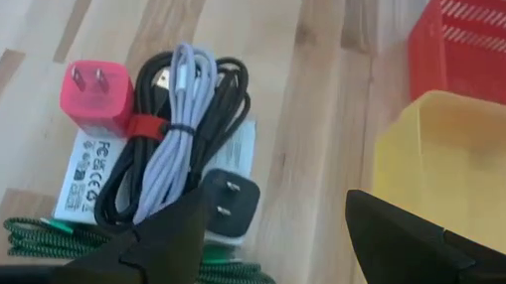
The side offset from the fingertips to the yellow bin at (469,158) works out to 7.6 in to the right.
The remaining forward travel before the fingers are even with the yellow bin is 6.9 in.
